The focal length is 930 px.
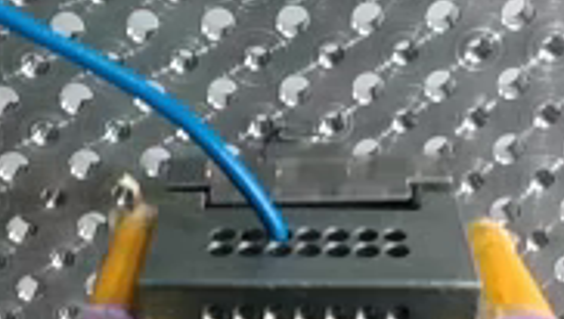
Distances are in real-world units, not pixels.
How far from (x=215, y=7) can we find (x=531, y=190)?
4.16 inches

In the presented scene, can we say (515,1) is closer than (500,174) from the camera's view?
Yes

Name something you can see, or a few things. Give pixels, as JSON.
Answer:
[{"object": "black connector", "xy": [305, 283]}]

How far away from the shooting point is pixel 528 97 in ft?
0.844

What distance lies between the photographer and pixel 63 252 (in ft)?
0.912

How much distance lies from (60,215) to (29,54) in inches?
1.94

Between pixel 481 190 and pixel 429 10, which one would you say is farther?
pixel 481 190

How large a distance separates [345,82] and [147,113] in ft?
0.182

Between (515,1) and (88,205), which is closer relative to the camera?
(515,1)

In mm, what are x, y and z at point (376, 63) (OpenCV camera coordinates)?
(26, -26, 252)

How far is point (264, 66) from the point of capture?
0.827ft

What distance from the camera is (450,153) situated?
0.264m

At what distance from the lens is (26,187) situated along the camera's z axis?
267mm

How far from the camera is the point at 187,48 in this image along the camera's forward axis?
0.250m

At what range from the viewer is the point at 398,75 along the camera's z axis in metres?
0.254

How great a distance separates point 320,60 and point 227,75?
26mm

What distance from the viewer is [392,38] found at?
0.249 m

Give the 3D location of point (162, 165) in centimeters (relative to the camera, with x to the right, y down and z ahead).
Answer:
(-3.4, 0.2, 26.5)
